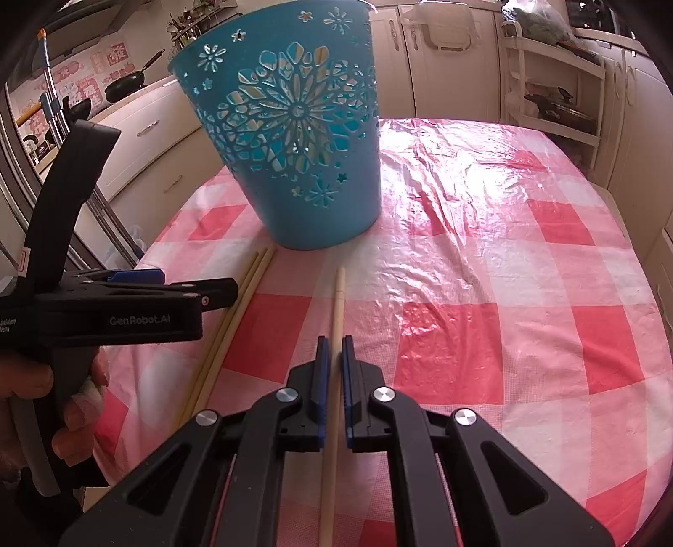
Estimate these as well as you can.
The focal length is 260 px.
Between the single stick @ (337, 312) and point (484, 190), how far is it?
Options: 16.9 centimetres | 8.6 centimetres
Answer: 16.9 centimetres
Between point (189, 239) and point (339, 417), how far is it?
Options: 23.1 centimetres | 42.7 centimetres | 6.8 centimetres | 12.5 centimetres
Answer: 23.1 centimetres
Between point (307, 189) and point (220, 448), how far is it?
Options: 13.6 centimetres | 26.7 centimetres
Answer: 13.6 centimetres
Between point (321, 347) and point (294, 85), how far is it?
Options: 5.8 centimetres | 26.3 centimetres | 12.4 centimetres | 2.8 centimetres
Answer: 12.4 centimetres
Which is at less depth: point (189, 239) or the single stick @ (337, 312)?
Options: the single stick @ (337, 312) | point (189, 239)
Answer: the single stick @ (337, 312)
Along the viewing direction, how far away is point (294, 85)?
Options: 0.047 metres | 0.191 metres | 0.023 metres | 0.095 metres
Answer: 0.095 metres
